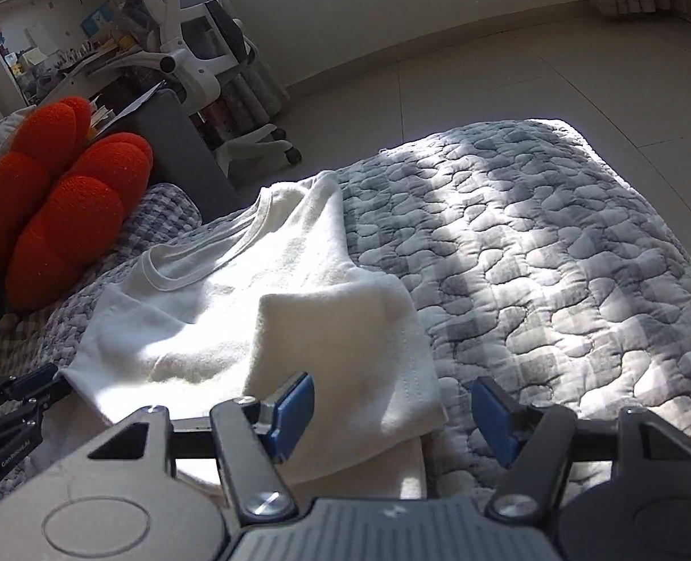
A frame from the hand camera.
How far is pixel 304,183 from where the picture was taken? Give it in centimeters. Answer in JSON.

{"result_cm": 36.6}

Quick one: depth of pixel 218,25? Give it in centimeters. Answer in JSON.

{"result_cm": 120.1}

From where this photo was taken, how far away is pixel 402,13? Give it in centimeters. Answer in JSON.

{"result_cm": 181.8}

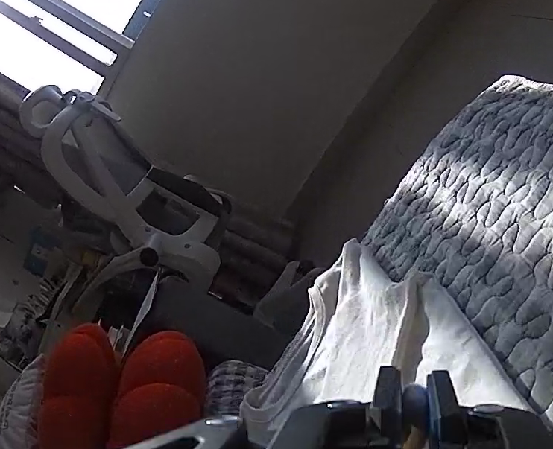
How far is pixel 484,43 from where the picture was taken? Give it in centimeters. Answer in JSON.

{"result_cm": 171.5}

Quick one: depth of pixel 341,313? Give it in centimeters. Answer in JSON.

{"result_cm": 46.0}

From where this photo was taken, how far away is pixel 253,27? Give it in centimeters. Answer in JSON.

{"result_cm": 227.4}

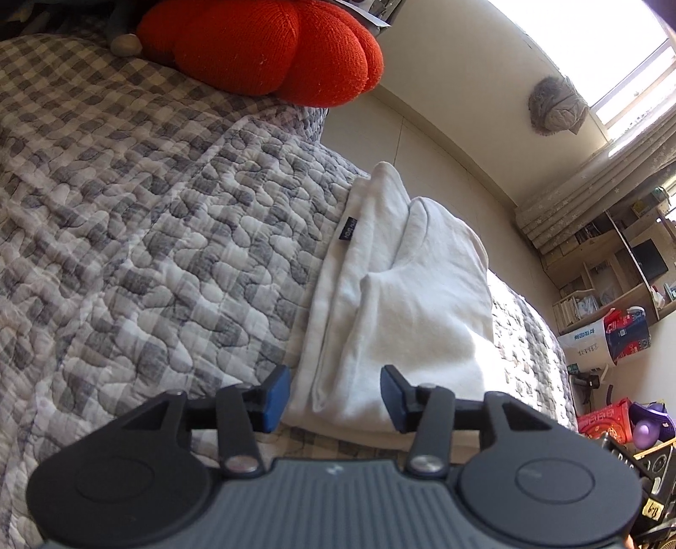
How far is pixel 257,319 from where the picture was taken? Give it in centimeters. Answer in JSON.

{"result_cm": 19.0}

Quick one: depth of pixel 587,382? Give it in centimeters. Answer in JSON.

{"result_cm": 139.3}

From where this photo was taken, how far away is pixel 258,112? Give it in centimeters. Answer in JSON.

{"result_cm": 31.8}

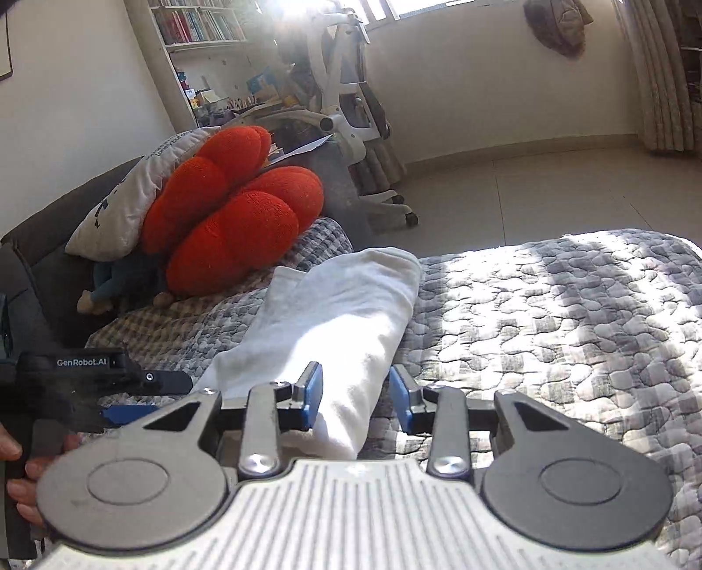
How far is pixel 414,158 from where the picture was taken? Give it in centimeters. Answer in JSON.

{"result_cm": 209.7}

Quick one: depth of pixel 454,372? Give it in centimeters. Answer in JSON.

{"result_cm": 22.4}

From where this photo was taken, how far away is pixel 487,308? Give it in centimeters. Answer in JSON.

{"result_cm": 26.6}

